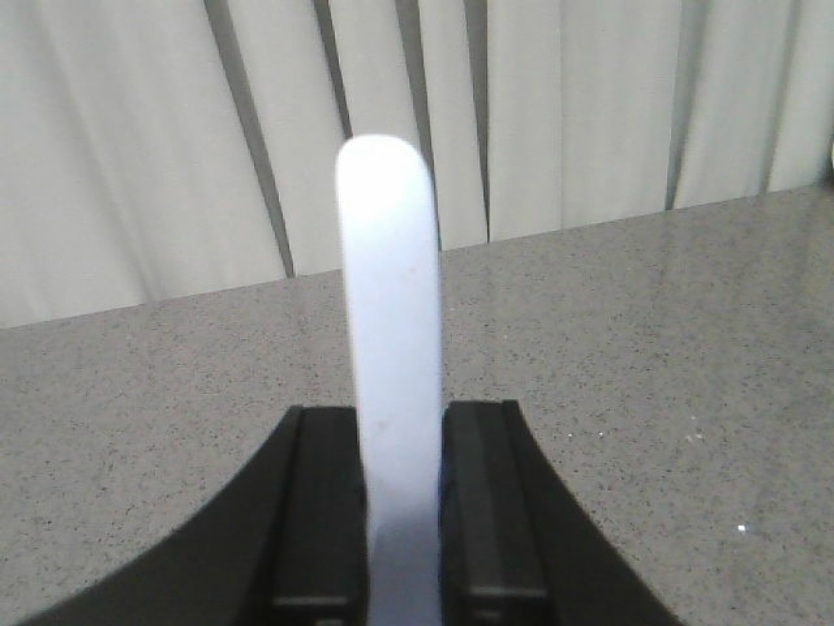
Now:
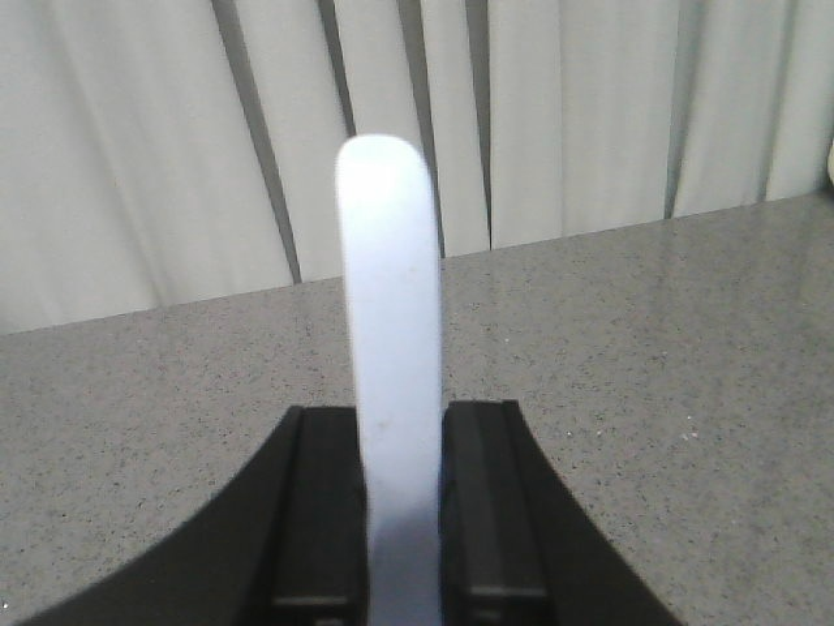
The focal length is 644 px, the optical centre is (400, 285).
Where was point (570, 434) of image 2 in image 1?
[571, 436]
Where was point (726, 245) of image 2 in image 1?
[728, 238]
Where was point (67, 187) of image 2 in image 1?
[50, 179]
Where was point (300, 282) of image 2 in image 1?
[293, 276]
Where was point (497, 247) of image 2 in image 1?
[495, 240]
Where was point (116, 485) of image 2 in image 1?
[104, 490]
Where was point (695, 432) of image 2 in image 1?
[699, 433]
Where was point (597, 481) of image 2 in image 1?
[599, 485]
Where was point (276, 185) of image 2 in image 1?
[268, 177]
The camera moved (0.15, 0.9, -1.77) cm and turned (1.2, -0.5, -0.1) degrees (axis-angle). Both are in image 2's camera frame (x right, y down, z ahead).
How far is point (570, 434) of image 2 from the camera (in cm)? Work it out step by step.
Match in image 1: (571, 436)
Lens distortion: small
Without the rotation = (571, 436) rotated by (-1.2, 0.5, 0.1) degrees = (578, 451)
Parallax in y = 451 - 434 = 17 px
Pixels from centre = 451 - 285 = 166 px
Depth = (focal length * move down - pixels from centre * move ahead) / parallax = (644 * 0.9 - 166 * (-1.77)) / 17 = (579.6 - (-293.82)) / 17 = 873.42 / 17 = 51.4 cm
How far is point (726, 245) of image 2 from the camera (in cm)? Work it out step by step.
Match in image 1: (728, 238)
Lens distortion: small
Without the rotation = (728, 238) rotated by (-1.2, 0.5, 0.1) degrees = (735, 252)
Parallax in x = 735 - 726 = 9 px, too small to triangulate
Depth by eye ≈ 73.9 cm
